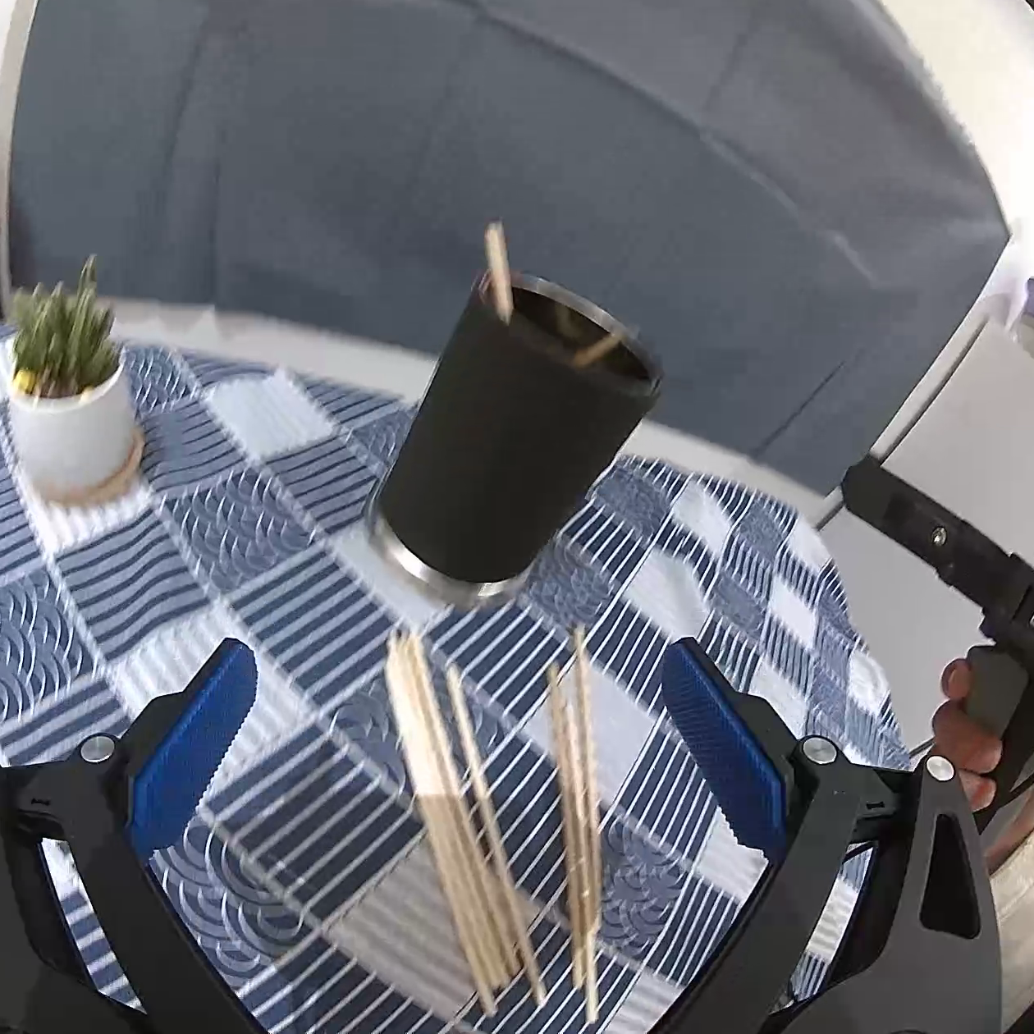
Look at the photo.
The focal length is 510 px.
> Camera distance of the small potted plant located at (77, 439)?
[A] 10.2 centimeters
[B] 14.4 centimeters
[C] 7.3 centimeters
[D] 20.2 centimeters
D
> I need the width of the dark round utensil cup located at (514, 432).
[A] 9.6 centimeters
[B] 4.8 centimeters
A
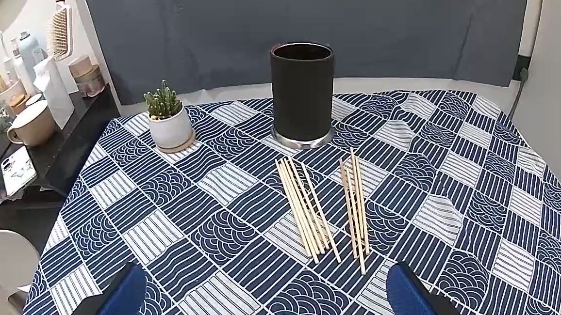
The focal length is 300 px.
> Camera distance of the tall black cylindrical holder located at (302, 68)?
[A] 85.0 centimeters
[B] 60.0 centimeters
[C] 42.4 centimeters
C
> I need the width of the tall black cylindrical holder located at (302, 68).
[A] 3.1 centimeters
[B] 17.5 centimeters
[C] 9.8 centimeters
[D] 5.5 centimeters
C
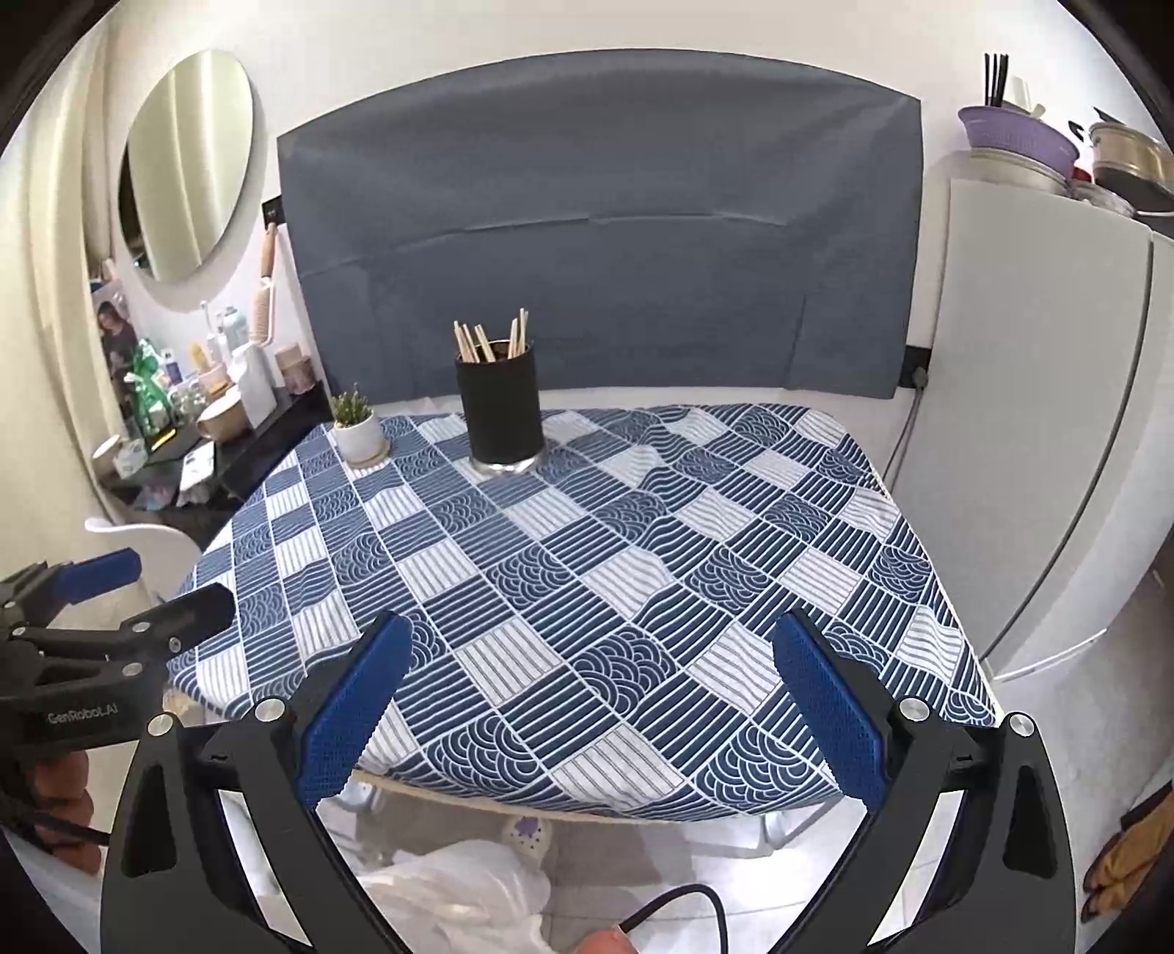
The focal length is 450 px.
> Camera distance of the black cylindrical holder located at (499, 392)?
[A] 32.4 centimeters
[B] 55.3 centimeters
[C] 19.0 centimeters
B
> I need the width of the black cylindrical holder located at (499, 392).
[A] 10.0 centimeters
[B] 33.5 centimeters
[C] 18.3 centimeters
A
